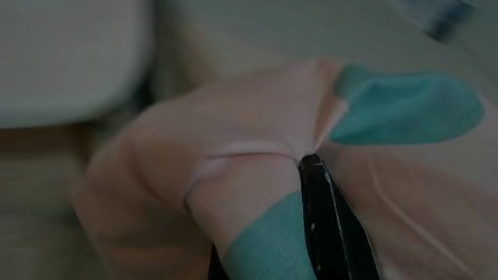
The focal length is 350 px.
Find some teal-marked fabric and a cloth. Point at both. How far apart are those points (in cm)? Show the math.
Teal-marked fabric: at (428, 108), depth ≈ 9.5 cm
Cloth: at (430, 165), depth ≈ 9.3 cm
Gap across the image ≈ 1.5 cm
Depth gap = 9.5 - 9.3 = 0.2 cm
Straight-line distance = √(gap across the image² + depth gap²) = √(1.5² + 0.2²) = 1.5 cm
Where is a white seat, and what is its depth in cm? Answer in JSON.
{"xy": [250, 12], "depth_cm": 78.8}
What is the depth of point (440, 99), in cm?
9.6
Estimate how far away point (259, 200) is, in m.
0.066
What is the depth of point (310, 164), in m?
0.088
